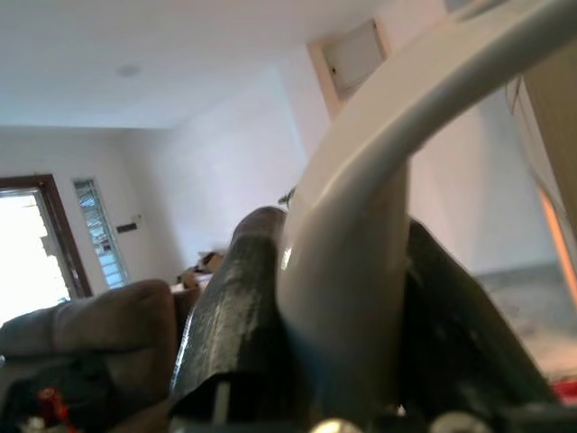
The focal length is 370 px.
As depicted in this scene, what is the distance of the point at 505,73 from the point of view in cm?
6.3

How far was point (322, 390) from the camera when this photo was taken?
0.062 m

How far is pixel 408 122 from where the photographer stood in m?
0.067

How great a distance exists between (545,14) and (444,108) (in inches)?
0.80

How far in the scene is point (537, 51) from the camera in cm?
6.2

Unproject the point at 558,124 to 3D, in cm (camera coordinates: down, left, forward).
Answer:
(-20.1, -61.8, 83.5)

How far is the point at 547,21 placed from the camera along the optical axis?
0.196 feet

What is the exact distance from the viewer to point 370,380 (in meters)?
0.062

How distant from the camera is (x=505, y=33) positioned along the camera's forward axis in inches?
2.42

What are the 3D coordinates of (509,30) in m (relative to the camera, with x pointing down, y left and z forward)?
(-0.031, -0.037, 0.061)

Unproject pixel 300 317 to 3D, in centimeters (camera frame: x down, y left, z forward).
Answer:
(1.7, -0.2, 5.8)

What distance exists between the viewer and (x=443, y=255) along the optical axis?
67 mm

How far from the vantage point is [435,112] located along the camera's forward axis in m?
0.066

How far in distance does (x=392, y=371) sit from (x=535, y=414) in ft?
0.075
